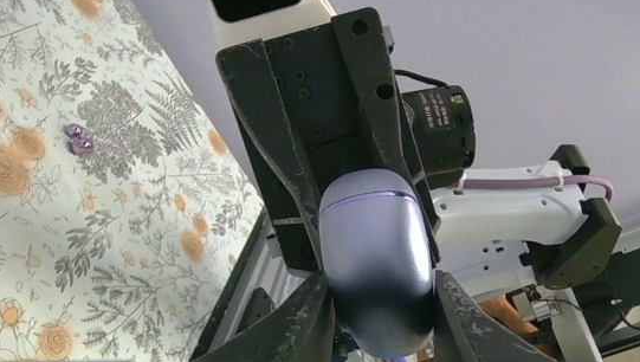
Find the distance between the point at (x=430, y=118) and the camera. Report lengths in millimetres. Reply in plain English. -> Roughly 308 millimeters.
How far from the camera would you say the point at (x=144, y=204) is, in millimetres? Reply in plain English. -> Around 567 millimeters.
Depth estimate for the point at (x=66, y=78), please. Report lengths in millimetres. Reply in plain English. -> It's 549 millimeters away.
distance from the point at (x=260, y=256) to the point at (x=66, y=78), in millimetres? Reply in plain English. -> Just about 333 millimeters.
